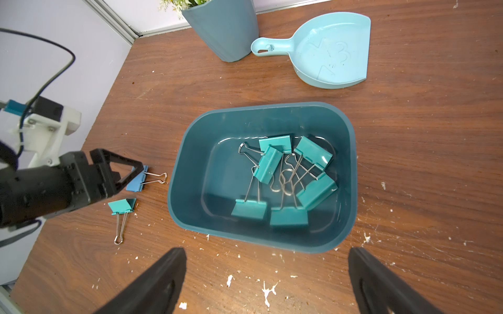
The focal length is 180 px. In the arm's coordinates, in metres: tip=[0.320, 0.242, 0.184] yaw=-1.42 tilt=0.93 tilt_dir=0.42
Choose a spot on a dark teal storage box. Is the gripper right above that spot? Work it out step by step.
Dark teal storage box: at (176, 190)
Going straight down, the gripper lands at: (289, 250)
Error right in the image ≈ -0.165 m
Error up in the image ≈ 0.072 m
Image right, in the arm's axes = (cos(yaw), sin(yaw)) = (cos(-1.42), sin(-1.42)) = (0.150, -0.989)
Image up, in the arm's axes = (-sin(yaw), cos(yaw)) = (0.989, 0.150)
Move = error right · image right + error up · image up = -0.165 · (0.150, -0.989) + 0.072 · (0.989, 0.150) = (0.046, 0.174) m
Goal = tip + move = (0.320, 0.242) + (0.046, 0.174) = (0.366, 0.416) m
Distance to move = √(0.046² + 0.174²) = 0.180 m
Lined up (within 0.02 m)? 0.180 ≥ 0.02, so no
